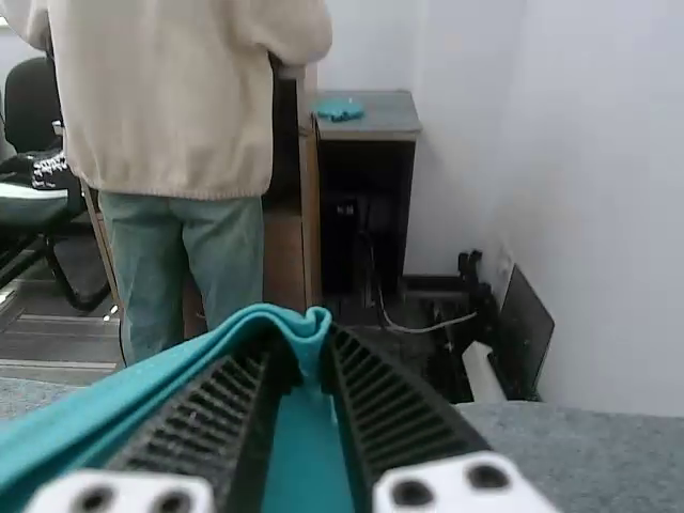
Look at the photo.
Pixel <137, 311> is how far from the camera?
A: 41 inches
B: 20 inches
A
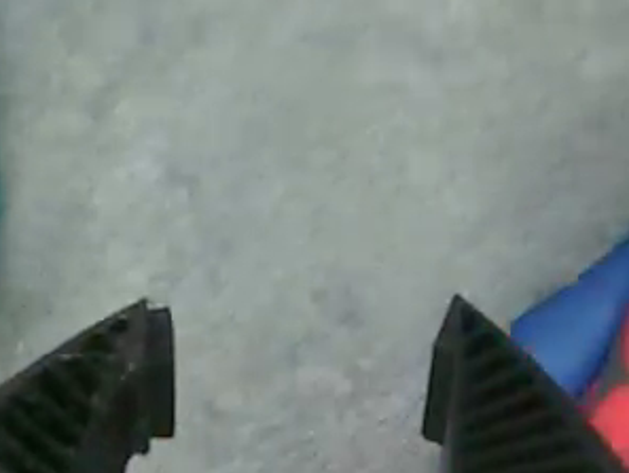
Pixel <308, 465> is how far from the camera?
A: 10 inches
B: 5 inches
A
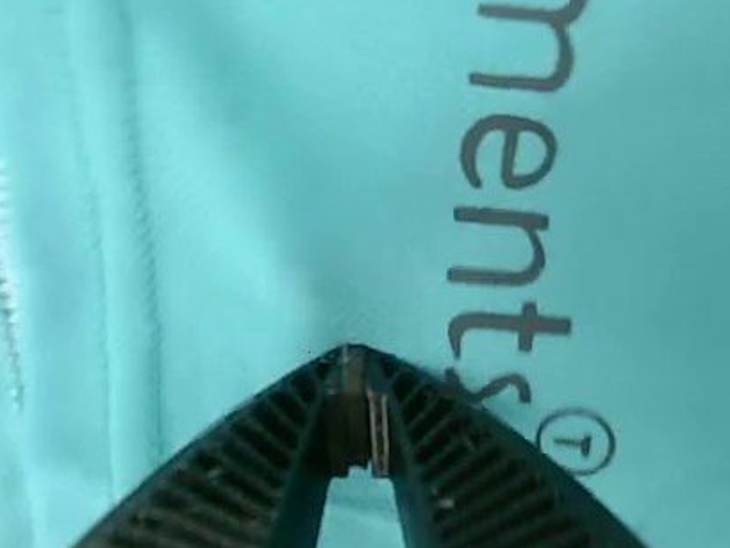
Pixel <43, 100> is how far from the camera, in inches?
4 inches
